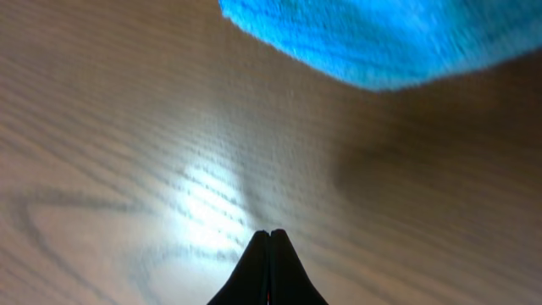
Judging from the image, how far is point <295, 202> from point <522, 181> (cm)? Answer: The distance is about 10.3 cm.
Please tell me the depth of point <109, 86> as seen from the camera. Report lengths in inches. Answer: It's roughly 6.2 in from the lens.
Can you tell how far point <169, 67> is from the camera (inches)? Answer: Roughly 5.9 in from the viewpoint.
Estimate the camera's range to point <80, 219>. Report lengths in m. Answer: It's roughly 0.176 m from the lens.
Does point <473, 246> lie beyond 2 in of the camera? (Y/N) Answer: Y
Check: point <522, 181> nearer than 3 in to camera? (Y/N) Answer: N
